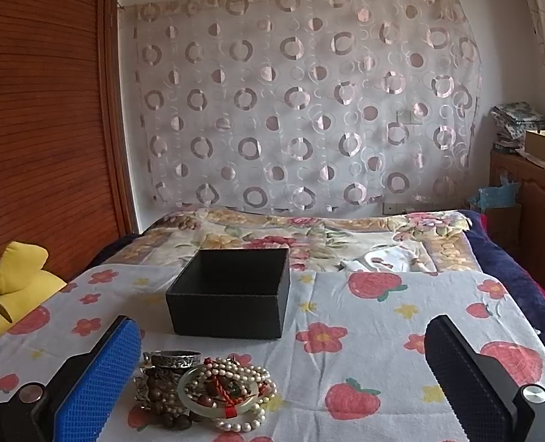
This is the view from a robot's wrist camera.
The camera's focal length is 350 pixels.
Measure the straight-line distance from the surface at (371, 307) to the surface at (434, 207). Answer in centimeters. 194.1 cm
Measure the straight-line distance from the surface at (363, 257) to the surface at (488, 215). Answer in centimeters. 96.6 cm
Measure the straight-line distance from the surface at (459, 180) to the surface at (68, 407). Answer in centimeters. 235.9 cm
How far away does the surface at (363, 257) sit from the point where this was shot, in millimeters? 1164 mm
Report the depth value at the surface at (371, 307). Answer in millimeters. 415 mm
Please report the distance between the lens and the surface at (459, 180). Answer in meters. 2.036 m
